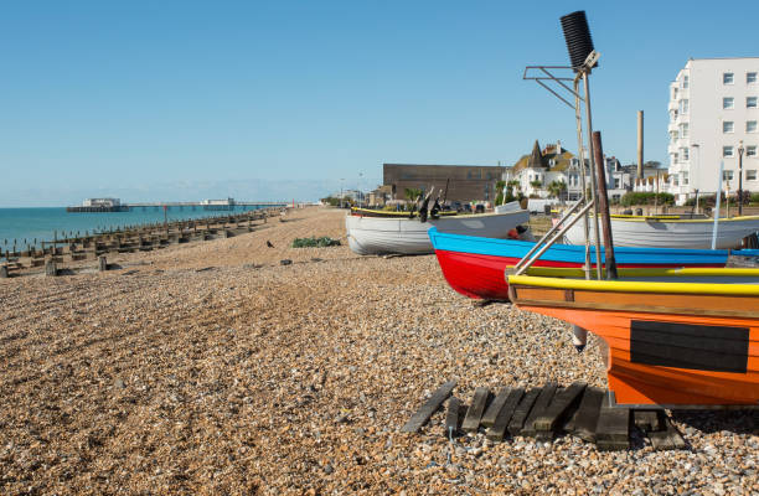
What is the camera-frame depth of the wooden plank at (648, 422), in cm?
584.8
